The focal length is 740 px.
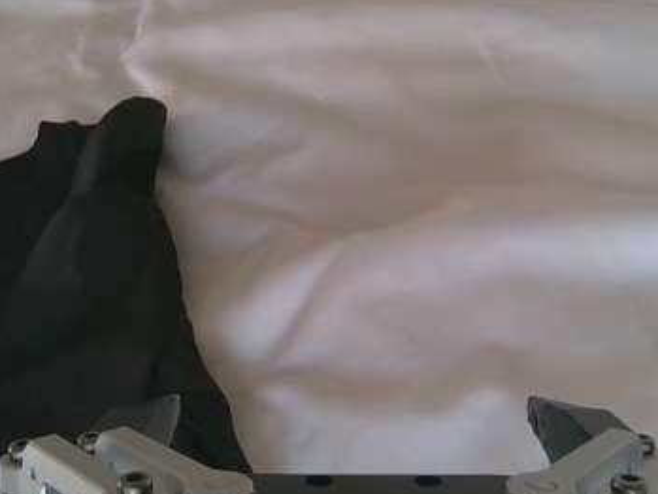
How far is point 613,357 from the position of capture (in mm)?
263

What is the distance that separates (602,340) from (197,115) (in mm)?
336

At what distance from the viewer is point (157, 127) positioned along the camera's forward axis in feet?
1.53

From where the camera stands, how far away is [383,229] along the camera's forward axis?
0.36 m

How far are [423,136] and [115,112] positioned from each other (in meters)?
0.18

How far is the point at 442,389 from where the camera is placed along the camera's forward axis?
0.924 ft

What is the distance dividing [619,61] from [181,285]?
258 millimetres

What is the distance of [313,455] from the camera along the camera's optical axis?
28.7 cm

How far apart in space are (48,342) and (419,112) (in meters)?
0.24

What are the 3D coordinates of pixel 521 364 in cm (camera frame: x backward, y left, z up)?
(-27.5, -7.1, -4.4)

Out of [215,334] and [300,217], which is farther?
[300,217]

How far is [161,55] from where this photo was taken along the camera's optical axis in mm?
591

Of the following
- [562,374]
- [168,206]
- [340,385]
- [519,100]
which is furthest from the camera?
[168,206]

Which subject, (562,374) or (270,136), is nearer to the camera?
(562,374)

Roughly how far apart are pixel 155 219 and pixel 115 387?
0.12m

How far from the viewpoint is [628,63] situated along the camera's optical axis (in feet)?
1.25

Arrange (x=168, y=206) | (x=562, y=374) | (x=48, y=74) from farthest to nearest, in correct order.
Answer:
(x=48, y=74) > (x=168, y=206) > (x=562, y=374)

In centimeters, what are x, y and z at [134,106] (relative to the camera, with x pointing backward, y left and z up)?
(-44.3, 11.7, 8.5)

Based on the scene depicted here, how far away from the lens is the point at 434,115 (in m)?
0.42

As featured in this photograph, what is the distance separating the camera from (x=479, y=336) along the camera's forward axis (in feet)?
0.95

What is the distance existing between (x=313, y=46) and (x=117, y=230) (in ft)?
0.66

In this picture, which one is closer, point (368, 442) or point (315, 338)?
point (368, 442)

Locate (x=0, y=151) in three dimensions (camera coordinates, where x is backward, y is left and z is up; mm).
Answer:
(-568, 255, 74)
